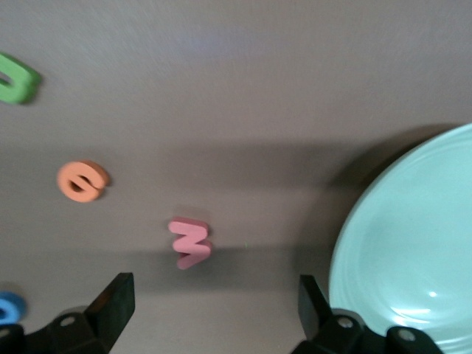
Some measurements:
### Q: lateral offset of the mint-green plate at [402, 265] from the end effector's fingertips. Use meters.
0.129 to the right

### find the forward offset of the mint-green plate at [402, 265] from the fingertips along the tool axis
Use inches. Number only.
1.5

